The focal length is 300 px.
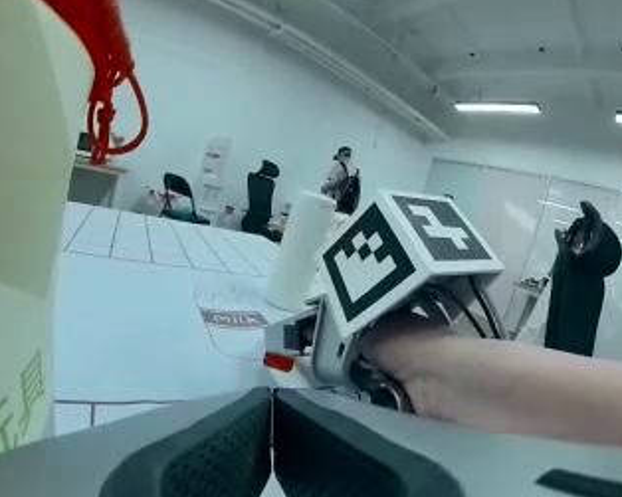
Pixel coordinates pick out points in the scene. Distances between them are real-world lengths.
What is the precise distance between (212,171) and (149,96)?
1156 mm

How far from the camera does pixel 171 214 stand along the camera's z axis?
2742 millimetres

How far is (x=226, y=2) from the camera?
265.5 centimetres

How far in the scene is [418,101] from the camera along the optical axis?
500.2 centimetres

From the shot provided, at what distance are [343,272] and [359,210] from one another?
39 millimetres

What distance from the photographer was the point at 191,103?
314.0 centimetres

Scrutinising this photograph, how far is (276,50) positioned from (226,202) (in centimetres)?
217.6

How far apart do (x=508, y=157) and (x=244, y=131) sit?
165.94 inches

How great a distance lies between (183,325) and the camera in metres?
0.30

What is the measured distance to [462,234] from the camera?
172mm

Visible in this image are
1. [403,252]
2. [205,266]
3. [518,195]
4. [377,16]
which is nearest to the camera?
[403,252]

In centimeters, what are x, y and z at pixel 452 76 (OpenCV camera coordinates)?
(235.7, -275.6, 431.9)

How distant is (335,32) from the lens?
375.0 cm

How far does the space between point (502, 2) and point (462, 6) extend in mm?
498

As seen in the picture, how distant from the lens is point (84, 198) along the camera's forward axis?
2.76m

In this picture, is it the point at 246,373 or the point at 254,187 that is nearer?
the point at 246,373

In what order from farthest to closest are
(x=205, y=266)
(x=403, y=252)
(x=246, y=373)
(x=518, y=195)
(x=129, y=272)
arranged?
(x=518, y=195), (x=205, y=266), (x=129, y=272), (x=246, y=373), (x=403, y=252)

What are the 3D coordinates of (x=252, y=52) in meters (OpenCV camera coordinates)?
(-0.692, -2.523, 3.370)

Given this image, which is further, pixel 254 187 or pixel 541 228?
pixel 541 228

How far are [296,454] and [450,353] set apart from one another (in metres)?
0.11

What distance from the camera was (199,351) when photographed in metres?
0.27

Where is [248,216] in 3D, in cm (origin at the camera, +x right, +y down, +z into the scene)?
(-70.4, -36.2, 332.9)

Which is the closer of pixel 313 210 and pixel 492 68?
pixel 313 210
